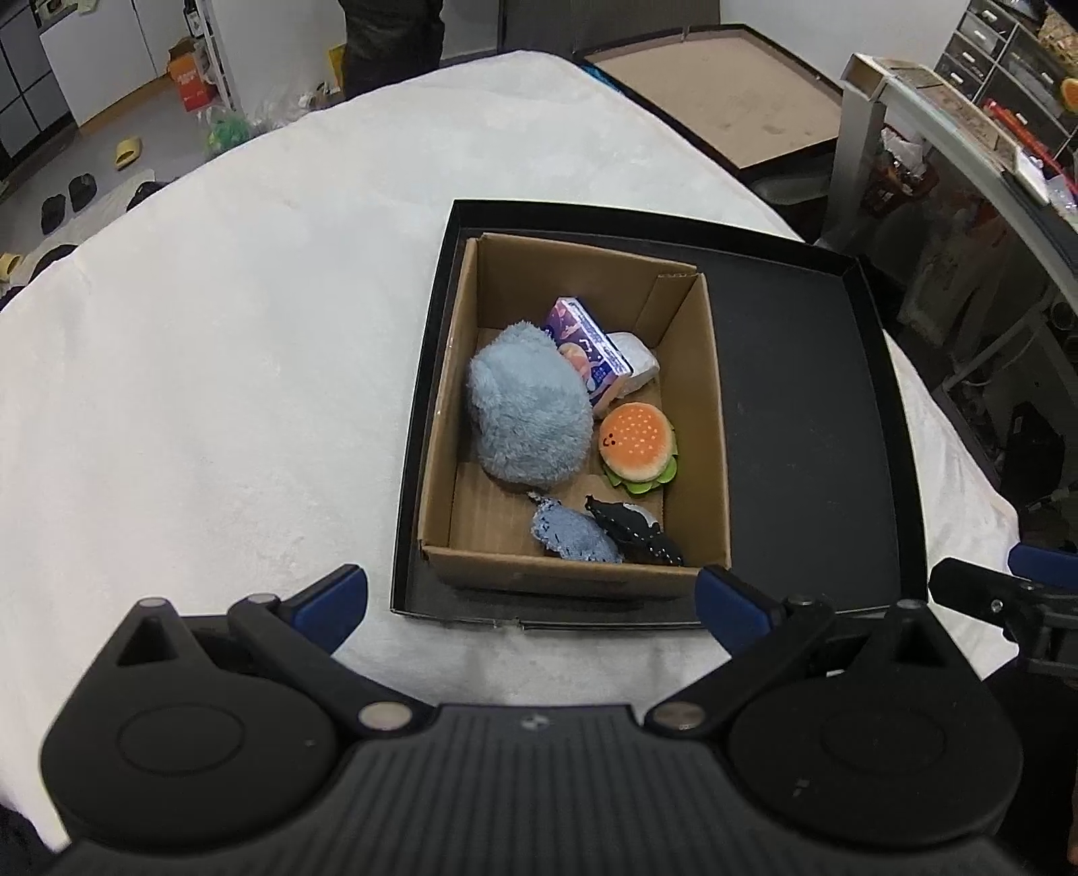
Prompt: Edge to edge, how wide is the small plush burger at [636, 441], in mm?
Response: 50 millimetres

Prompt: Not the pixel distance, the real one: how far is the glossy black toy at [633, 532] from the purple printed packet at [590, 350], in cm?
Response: 11.7 centimetres

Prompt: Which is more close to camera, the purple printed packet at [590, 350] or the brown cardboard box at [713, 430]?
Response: the brown cardboard box

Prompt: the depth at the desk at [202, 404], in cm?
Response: 35.2 centimetres

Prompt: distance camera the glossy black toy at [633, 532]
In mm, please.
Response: 269 millimetres

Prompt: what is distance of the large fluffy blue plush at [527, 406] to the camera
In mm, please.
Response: 269 millimetres

